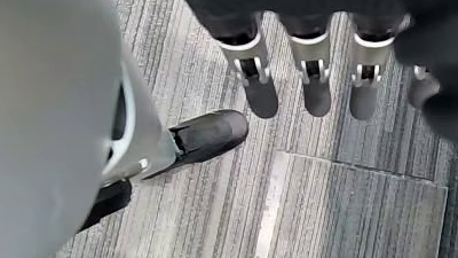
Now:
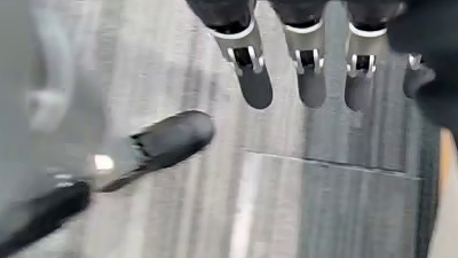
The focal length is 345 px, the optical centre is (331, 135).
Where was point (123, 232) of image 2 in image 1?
[156, 220]
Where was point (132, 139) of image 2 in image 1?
[171, 132]
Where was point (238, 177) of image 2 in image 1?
[267, 175]
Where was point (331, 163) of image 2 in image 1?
[358, 167]
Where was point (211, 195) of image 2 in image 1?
[240, 191]
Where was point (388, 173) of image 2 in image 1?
[415, 181]
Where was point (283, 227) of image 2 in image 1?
[307, 228]
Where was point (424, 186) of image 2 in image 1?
[449, 196]
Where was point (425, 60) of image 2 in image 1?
on the gripper
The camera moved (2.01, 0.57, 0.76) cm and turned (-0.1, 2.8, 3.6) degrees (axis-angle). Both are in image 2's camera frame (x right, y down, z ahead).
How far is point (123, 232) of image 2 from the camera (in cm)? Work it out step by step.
Same point in image 1: (156, 220)
Lens distortion: small
Corrected for the turn = (156, 220) rotated by (0.1, -2.8, -3.6) degrees = (140, 233)
Parallax in x = 140 - 123 = 17 px
Pixels from centre = 140 - 331 = -191 px
Depth = (focal length * move right - pixels from centre * move ahead) / parallax = (345 * 2.01 - (-191) * 0.76) / 17 = (693.45 - (-145.16)) / 17 = 838.61 / 17 = 49.3 cm
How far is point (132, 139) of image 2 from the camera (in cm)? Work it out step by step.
Same point in image 1: (171, 132)
Lens distortion: small
Corrected for the turn = (171, 132) rotated by (0.1, -2.8, -3.6) degrees = (150, 142)
Parallax in x = 150 - 132 = 18 px
Pixels from centre = 150 - 331 = -181 px
Depth = (focal length * move right - pixels from centre * move ahead) / parallax = (345 * 2.01 - (-181) * 0.76) / 18 = (693.45 - (-137.56)) / 18 = 831.01 / 18 = 46.2 cm
